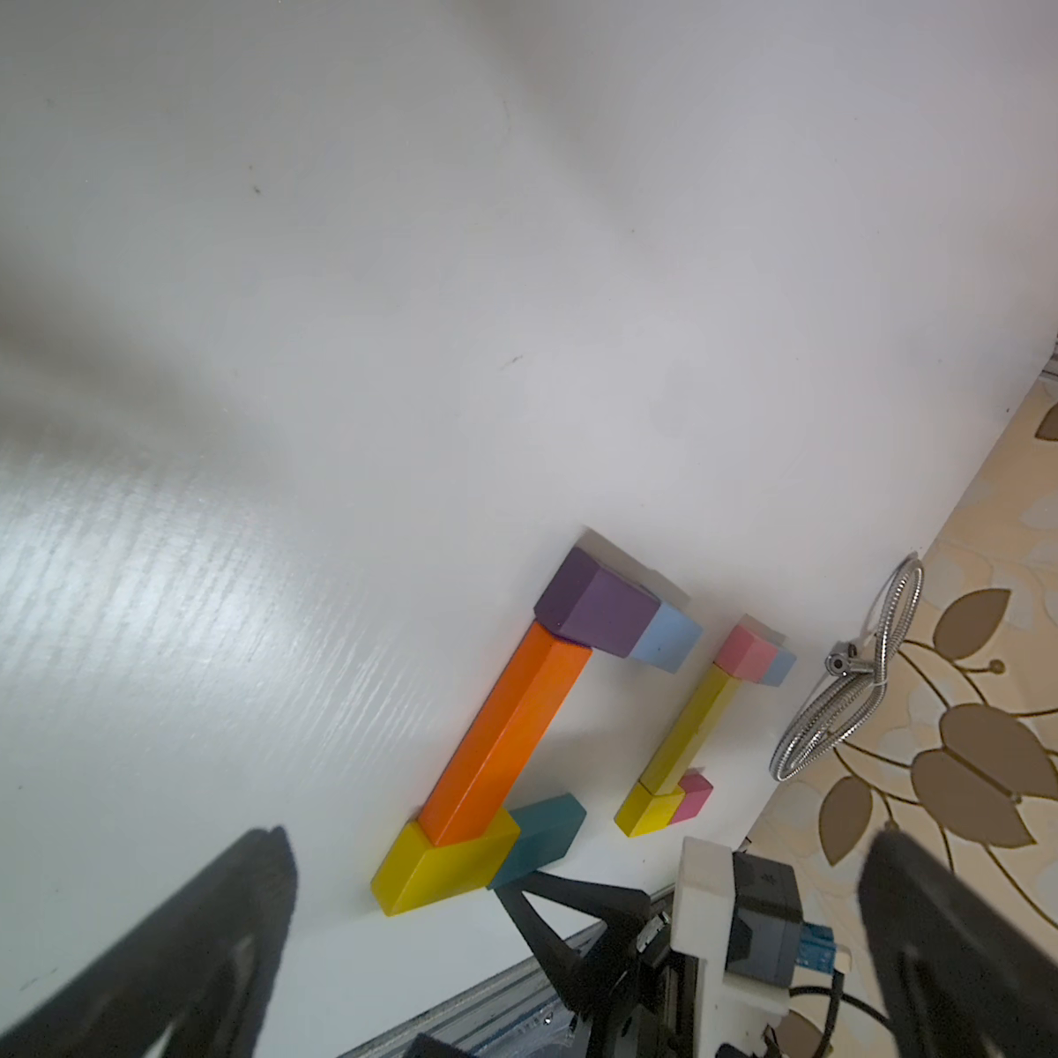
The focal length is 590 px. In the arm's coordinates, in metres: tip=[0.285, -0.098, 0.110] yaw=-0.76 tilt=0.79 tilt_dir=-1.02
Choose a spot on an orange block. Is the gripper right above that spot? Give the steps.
Orange block: at (547, 663)
Spot straight below the gripper: (311, 563)
Error right in the image ≈ 0.064 m
Error up in the image ≈ -0.077 m
Image right, in the arm's axes = (cos(yaw), sin(yaw)) = (cos(-0.76), sin(-0.76)) = (0.725, -0.689)
Image up, in the arm's axes = (-sin(yaw), cos(yaw)) = (0.689, 0.725)
Move = error right × image right + error up × image up = 0.064 × (0.725, -0.689) + (-0.077) × (0.689, 0.725) = (-0.007, -0.100) m
New position = tip + move = (0.285, -0.098) + (-0.007, -0.100) = (0.278, -0.198) m
Distance to move = √((-0.007)² + (-0.100)²) = 0.100 m
Lined up (within 0.02 m)? 0.100 ≥ 0.02, so no
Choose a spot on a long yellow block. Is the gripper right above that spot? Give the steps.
Long yellow block: at (706, 703)
Spot straight below the gripper: (311, 563)
Error right in the image ≈ 0.193 m
Error up in the image ≈ -0.219 m
Image right, in the arm's axes = (cos(yaw), sin(yaw)) = (cos(-0.76), sin(-0.76)) = (0.725, -0.689)
Image up, in the arm's axes = (-sin(yaw), cos(yaw)) = (0.689, 0.725)
Move = error right × image right + error up × image up = 0.193 × (0.725, -0.689) + (-0.219) × (0.689, 0.725) = (-0.011, -0.292) m
New position = tip + move = (0.285, -0.098) + (-0.011, -0.292) = (0.274, -0.390) m
Distance to move = √((-0.011)² + (-0.292)²) = 0.292 m
Lined up (within 0.02 m)? 0.292 ≥ 0.02, so no
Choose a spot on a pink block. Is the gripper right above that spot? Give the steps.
Pink block: at (695, 799)
Spot straight below the gripper: (311, 563)
Error right in the image ≈ 0.200 m
Error up in the image ≈ -0.335 m
Image right, in the arm's axes = (cos(yaw), sin(yaw)) = (cos(-0.76), sin(-0.76)) = (0.725, -0.689)
Image up, in the arm's axes = (-sin(yaw), cos(yaw)) = (0.689, 0.725)
Move = error right × image right + error up × image up = 0.200 × (0.725, -0.689) + (-0.335) × (0.689, 0.725) = (-0.086, -0.381) m
New position = tip + move = (0.285, -0.098) + (-0.086, -0.381) = (0.199, -0.479) m
Distance to move = √((-0.086)² + (-0.381)²) = 0.391 m
Lined up (within 0.02 m)? 0.391 ≥ 0.02, so no
